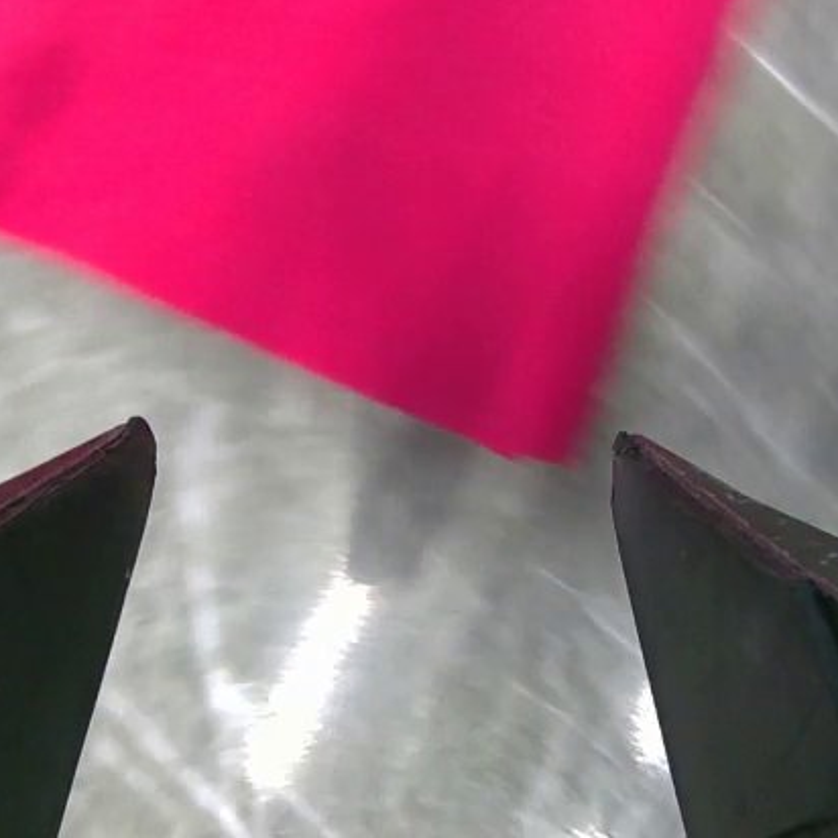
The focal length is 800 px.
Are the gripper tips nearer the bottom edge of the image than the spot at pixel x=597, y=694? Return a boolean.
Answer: false
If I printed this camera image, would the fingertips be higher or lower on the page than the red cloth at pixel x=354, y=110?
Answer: lower
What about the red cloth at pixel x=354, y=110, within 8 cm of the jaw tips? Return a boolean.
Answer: false
